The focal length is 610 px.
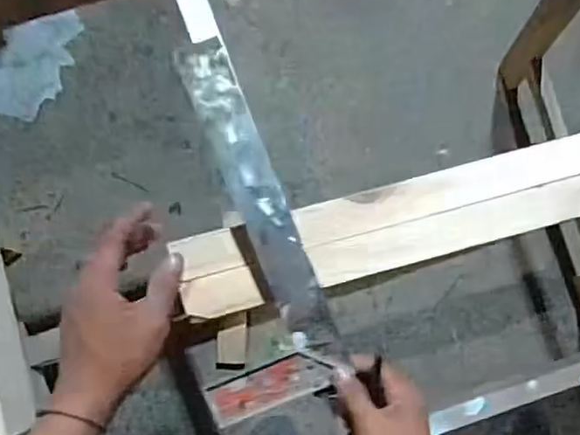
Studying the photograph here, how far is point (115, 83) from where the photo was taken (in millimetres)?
1473

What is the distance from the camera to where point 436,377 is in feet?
4.343

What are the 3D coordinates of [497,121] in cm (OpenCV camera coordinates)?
(49.5, -21.9, 143.6)

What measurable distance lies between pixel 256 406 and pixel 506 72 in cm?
113.2

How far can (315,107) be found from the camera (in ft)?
4.807

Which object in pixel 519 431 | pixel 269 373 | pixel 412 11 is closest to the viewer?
pixel 269 373

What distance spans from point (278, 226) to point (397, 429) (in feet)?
0.641

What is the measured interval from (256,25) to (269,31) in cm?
3.1

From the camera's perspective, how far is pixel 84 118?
1.481m

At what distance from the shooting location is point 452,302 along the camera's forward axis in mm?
1351

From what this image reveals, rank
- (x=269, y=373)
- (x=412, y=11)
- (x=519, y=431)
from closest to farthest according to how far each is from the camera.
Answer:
1. (x=269, y=373)
2. (x=519, y=431)
3. (x=412, y=11)

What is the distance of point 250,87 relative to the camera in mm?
1457

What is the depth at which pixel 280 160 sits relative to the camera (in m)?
1.431

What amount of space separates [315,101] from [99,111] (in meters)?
0.472

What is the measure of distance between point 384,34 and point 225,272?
114.7 centimetres

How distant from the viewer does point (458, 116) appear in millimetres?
1420

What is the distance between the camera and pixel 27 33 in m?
1.466

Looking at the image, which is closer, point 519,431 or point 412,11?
point 519,431

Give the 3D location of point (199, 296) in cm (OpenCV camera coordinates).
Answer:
(-7.6, 7.4, 56.0)

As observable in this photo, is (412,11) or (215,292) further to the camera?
(412,11)

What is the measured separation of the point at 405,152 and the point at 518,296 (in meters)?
0.420

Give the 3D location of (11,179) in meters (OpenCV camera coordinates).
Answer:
(-0.581, -0.064, 1.466)
